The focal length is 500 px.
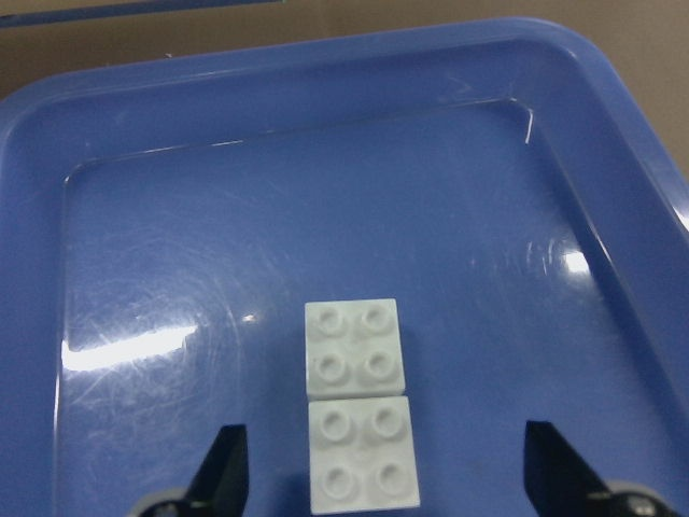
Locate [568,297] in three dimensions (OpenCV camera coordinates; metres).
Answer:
(0.089, 0.016, 0.200)

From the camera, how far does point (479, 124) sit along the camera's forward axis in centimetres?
24.1

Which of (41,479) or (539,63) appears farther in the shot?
(539,63)

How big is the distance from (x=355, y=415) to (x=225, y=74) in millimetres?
148

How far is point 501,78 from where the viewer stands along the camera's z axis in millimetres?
240

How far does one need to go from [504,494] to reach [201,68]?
201mm

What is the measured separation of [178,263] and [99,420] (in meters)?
0.064

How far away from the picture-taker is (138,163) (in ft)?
0.740

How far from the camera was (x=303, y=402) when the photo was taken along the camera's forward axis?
0.588 ft

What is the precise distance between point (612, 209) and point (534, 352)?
0.226 feet

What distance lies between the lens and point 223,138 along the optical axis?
9.13 inches

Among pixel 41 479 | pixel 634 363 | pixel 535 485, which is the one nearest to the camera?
pixel 535 485

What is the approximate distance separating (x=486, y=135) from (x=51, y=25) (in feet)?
0.769

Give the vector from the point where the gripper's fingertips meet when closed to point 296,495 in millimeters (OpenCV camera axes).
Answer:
(-28, 21, 5)

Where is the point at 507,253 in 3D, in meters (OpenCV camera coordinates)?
(0.067, -0.002, 0.208)

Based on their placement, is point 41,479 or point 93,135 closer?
point 41,479

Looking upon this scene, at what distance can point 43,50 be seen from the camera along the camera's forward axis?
255mm

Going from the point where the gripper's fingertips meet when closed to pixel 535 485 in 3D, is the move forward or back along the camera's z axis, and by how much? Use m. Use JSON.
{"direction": "back", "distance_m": 0.021}

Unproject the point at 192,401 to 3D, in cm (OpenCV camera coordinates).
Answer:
(-5.5, 5.1, 17.8)

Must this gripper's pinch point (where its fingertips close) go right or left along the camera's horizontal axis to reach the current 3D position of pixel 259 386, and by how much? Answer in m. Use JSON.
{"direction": "left", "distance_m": 0.043}

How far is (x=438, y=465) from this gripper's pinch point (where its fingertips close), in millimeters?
26

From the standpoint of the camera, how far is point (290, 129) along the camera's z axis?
0.774ft

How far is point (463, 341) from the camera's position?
19.0 cm

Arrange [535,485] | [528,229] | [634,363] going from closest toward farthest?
[535,485]
[634,363]
[528,229]

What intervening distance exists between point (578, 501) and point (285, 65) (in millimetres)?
189

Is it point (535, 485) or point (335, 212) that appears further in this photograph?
point (335, 212)

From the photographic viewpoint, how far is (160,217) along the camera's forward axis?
0.698 feet
